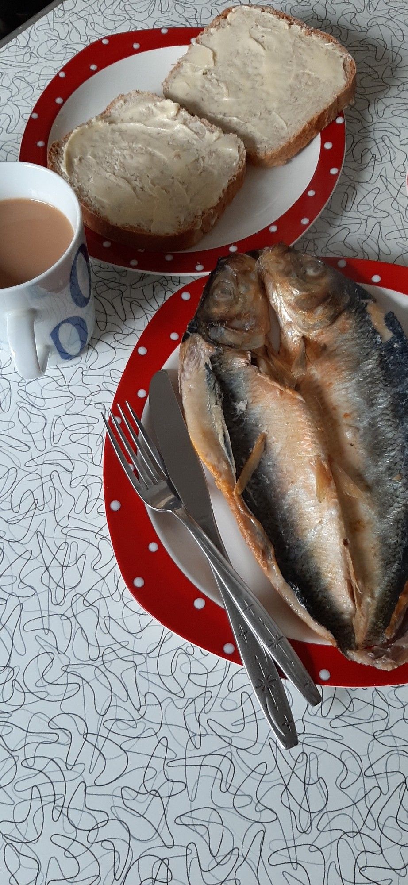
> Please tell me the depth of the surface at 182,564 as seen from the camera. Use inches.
The camera is 18.0in from the surface at 182,564.
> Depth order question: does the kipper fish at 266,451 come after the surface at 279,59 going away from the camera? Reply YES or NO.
NO
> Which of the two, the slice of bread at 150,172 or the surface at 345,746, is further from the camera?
I'd go with the slice of bread at 150,172.
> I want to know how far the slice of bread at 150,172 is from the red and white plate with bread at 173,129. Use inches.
Approximately 1.7in.
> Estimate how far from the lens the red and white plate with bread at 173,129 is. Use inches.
Estimated at 23.9in.
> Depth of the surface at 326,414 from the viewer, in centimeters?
Maybe 48.3cm.
